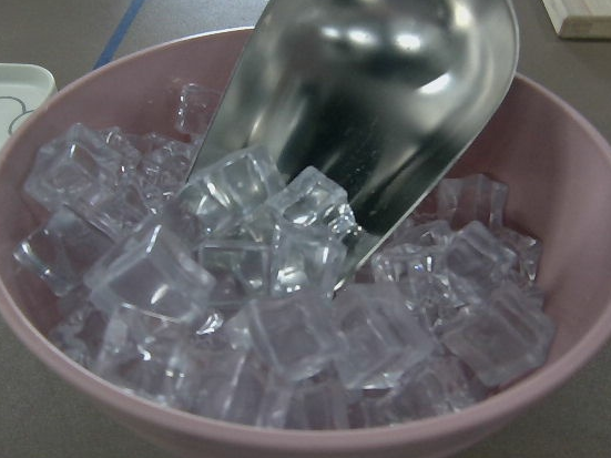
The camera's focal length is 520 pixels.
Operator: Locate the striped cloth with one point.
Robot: There isn't a striped cloth in this view.
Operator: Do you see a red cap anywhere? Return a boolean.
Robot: False
Operator: Check which of the spot at pixel column 78, row 38 and the spot at pixel column 136, row 54 is farther from the camera. Tell me briefly.
Robot: Looks like the spot at pixel column 78, row 38.
Operator: Tell me which of the spot at pixel column 171, row 26 and the spot at pixel column 184, row 260 sits nearer to the lens. Answer in a sentence.
Robot: The spot at pixel column 184, row 260 is closer.
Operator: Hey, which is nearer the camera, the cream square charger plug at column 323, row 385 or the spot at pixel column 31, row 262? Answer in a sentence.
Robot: I don't see a cream square charger plug.
Operator: For this image, determine the depth of the scoop at column 385, row 77. Answer in a sentence.
Robot: That's 7.9 inches.
